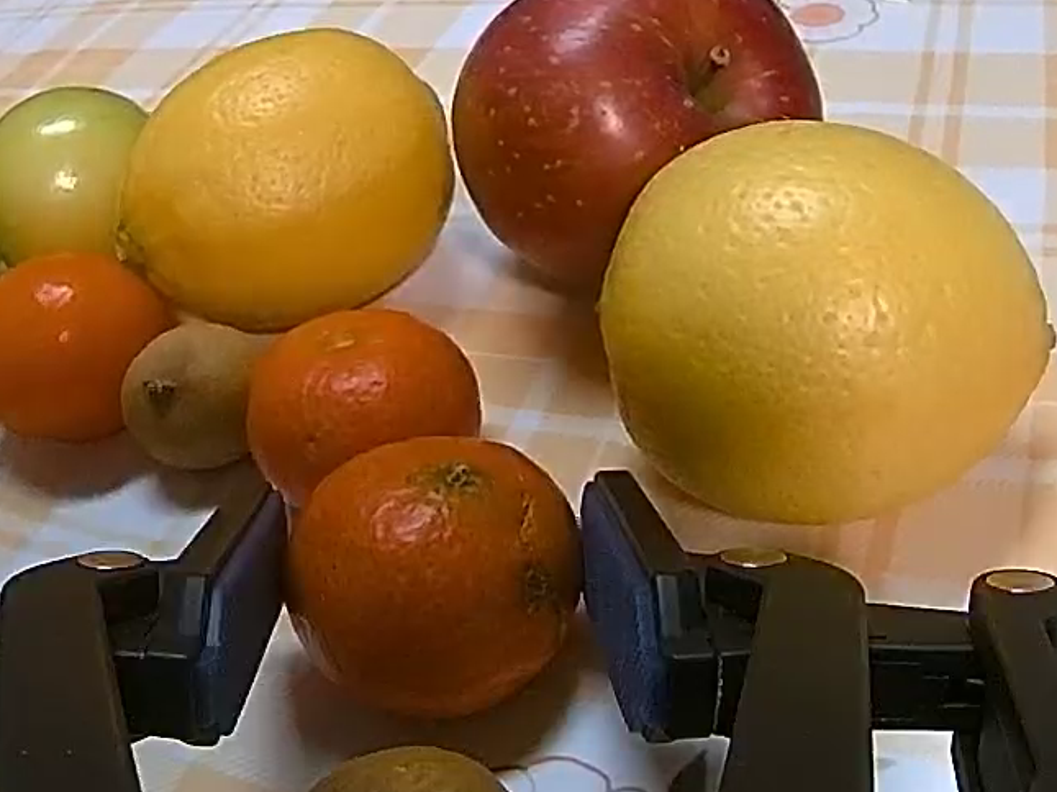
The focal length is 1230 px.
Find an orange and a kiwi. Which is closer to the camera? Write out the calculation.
Orange: pixel (438, 556), depth ≈ 13.2 cm
Kiwi: pixel (192, 377), depth ≈ 20.2 cm
Comparison: 13.2 < 20.2
Closer: orange
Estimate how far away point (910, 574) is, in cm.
15.9
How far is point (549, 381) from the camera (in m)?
0.213
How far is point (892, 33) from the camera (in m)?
0.284
